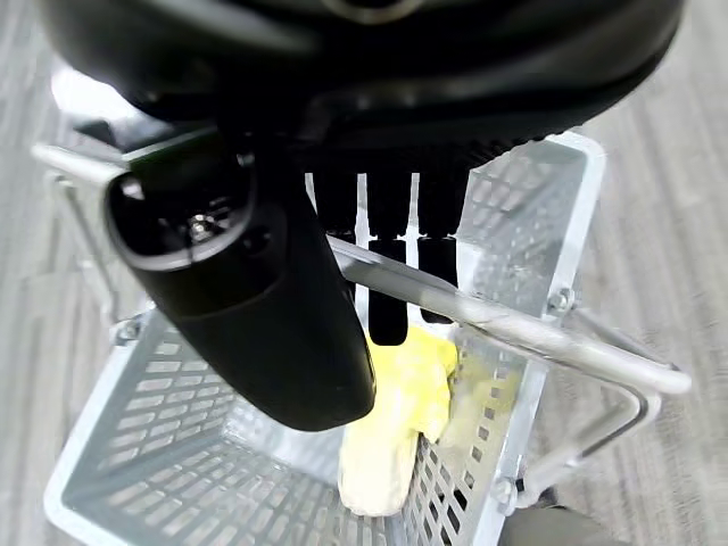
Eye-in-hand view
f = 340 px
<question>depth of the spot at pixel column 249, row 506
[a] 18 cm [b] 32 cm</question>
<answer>[b]</answer>
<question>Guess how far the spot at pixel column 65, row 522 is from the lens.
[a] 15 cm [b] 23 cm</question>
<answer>[b]</answer>
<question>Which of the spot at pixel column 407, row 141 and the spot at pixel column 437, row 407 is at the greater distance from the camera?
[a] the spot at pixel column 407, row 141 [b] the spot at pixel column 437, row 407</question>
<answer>[b]</answer>
